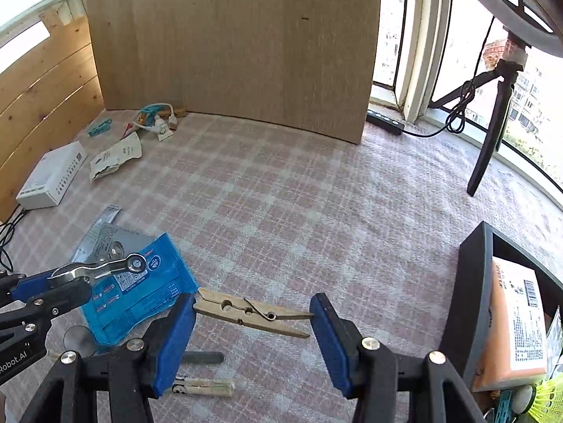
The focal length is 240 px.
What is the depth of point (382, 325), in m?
0.165
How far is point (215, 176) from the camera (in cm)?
27.0
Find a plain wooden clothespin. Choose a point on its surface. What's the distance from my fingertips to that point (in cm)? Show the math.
Where the fingertips would meet: at (254, 300), depth ≈ 12.9 cm
Plain wooden clothespin: at (248, 313), depth ≈ 11.2 cm
Forward = object depth - fingertip depth = 11.2 - 12.9 = -1.7 cm
Right of the fingertips ≈ -0.3 cm
Down from the fingertips ≈ 0.2 cm
Total distance = √(forward² + right² + down²) = √((-1.7)² + (-0.3)² + 0.2²) = 1.7 cm
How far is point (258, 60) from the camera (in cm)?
25.0
